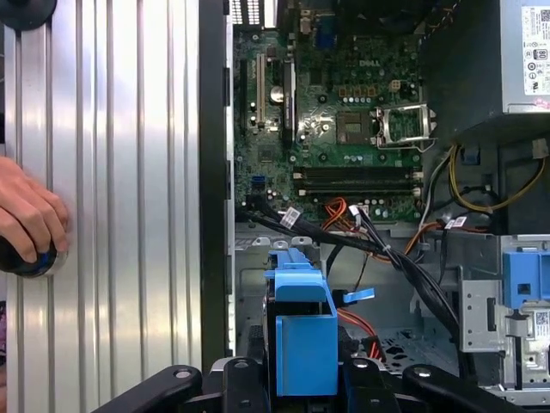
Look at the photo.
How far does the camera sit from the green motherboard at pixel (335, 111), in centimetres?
43.2
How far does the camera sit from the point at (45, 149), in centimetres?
44.2
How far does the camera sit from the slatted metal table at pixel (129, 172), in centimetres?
44.4
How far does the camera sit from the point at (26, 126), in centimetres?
44.2
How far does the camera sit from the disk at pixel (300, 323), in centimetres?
11.1
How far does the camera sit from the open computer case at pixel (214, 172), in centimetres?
26.9
